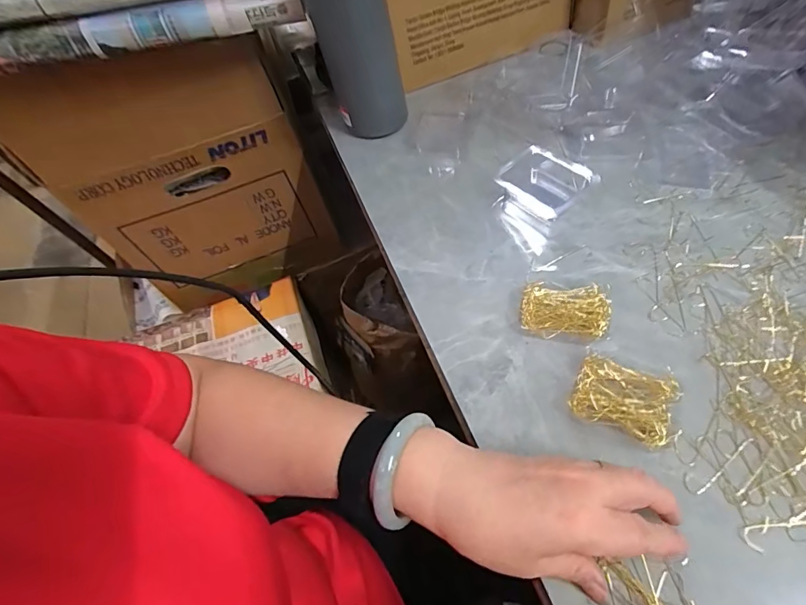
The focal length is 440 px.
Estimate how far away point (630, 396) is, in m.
0.315
